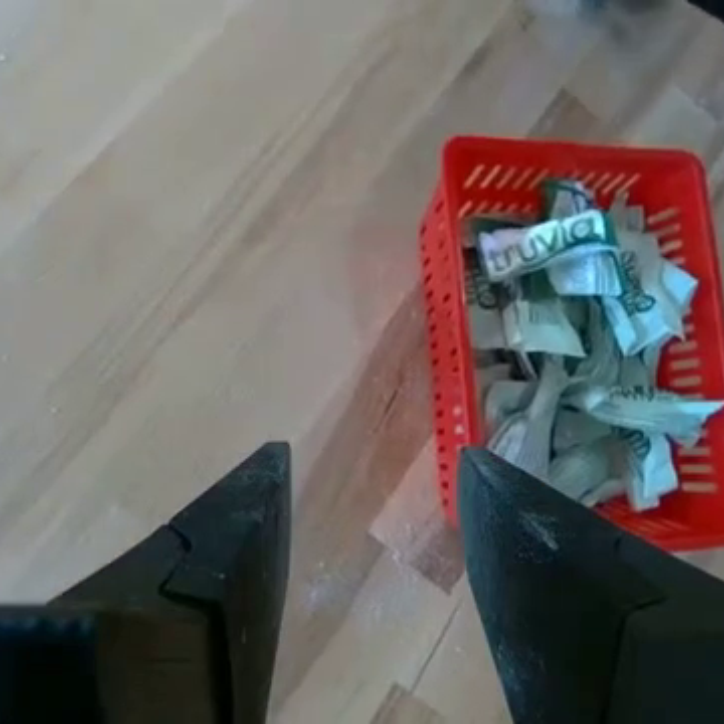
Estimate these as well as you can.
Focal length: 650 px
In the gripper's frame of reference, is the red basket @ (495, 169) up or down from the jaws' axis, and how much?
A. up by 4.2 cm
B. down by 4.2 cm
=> A
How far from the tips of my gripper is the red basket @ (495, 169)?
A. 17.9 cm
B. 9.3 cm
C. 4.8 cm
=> A
